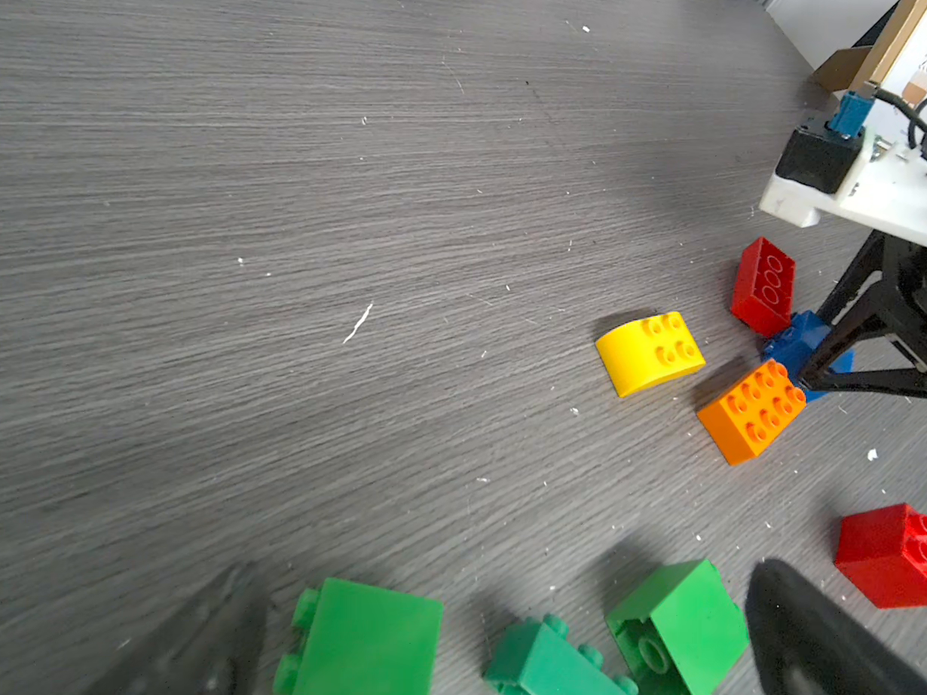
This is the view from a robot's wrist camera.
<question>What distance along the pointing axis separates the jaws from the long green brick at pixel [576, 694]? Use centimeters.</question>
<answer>3.1</answer>
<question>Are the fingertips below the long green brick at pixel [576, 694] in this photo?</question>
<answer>no</answer>
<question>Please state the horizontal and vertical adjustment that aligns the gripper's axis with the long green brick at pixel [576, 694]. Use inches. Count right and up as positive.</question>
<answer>[1.0, -3.6]</answer>
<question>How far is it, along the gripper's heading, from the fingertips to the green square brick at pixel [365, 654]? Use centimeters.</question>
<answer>2.6</answer>
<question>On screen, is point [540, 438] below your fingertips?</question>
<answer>no</answer>
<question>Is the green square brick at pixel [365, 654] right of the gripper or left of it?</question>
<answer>left</answer>
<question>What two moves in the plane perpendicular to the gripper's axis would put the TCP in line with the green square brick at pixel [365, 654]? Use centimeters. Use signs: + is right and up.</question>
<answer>[-3.8, -6.2]</answer>
